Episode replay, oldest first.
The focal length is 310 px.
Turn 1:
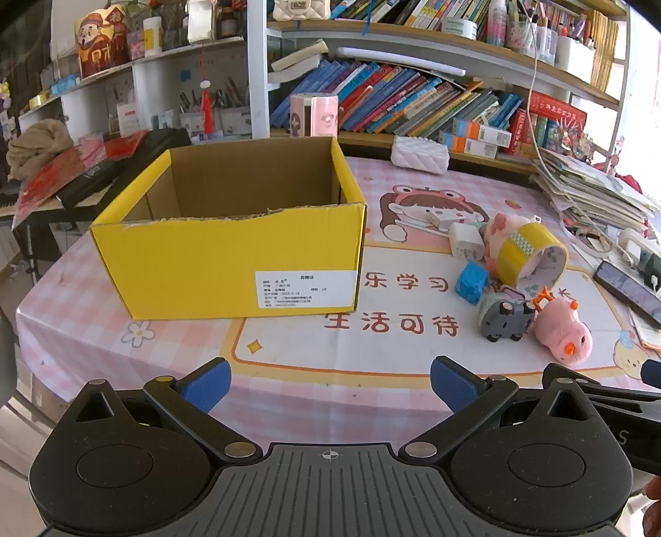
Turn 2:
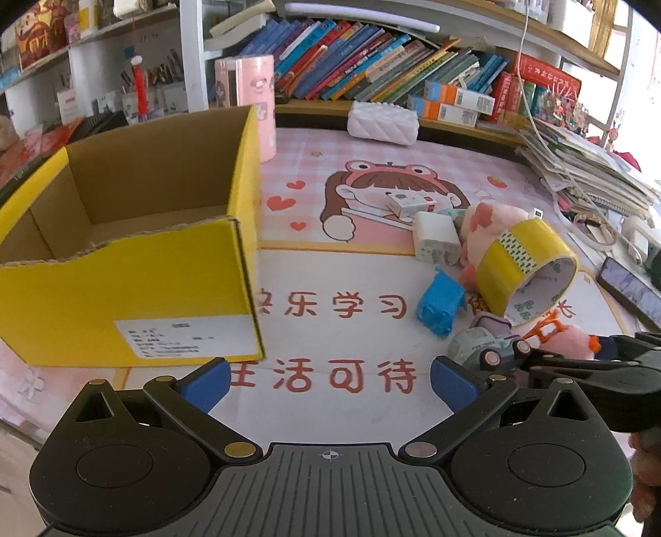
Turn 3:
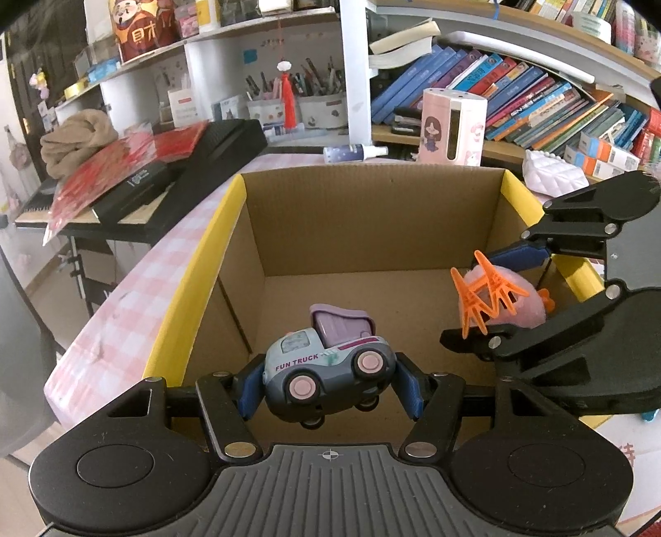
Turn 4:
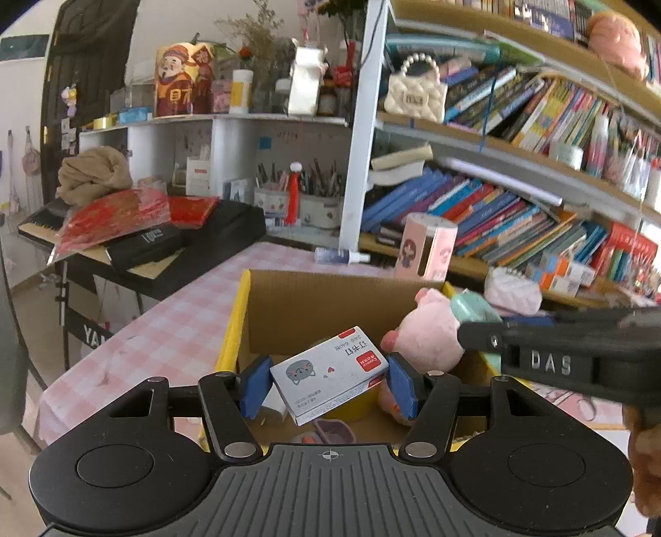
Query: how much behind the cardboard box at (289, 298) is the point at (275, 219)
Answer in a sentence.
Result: Along the optical axis, the point at (275, 219) is offset behind the cardboard box at (289, 298) by 450 millimeters.
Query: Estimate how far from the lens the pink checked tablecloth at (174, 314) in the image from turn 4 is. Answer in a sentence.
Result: The camera is separated from the pink checked tablecloth at (174, 314) in the image from turn 4 by 413 millimeters.
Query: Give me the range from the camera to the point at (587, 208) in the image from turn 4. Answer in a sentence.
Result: Seen from the camera, the point at (587, 208) in the image from turn 4 lies at a depth of 588 millimeters.
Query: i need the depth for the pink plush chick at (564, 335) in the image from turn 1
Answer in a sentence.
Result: Measured from the camera, the pink plush chick at (564, 335) in the image from turn 1 is 236 millimeters away.
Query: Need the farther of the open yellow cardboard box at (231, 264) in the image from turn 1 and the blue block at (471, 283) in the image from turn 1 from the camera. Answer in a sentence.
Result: Checking the open yellow cardboard box at (231, 264) in the image from turn 1 against the blue block at (471, 283) in the image from turn 1, the farther from the camera turns out to be the blue block.
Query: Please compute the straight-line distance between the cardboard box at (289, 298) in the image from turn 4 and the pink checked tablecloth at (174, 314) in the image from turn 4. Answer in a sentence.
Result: The straight-line distance between the cardboard box at (289, 298) in the image from turn 4 and the pink checked tablecloth at (174, 314) in the image from turn 4 is 205 millimeters.
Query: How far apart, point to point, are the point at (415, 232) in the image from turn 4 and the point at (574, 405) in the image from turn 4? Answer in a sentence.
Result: The point at (415, 232) in the image from turn 4 and the point at (574, 405) in the image from turn 4 are 357 millimeters apart.
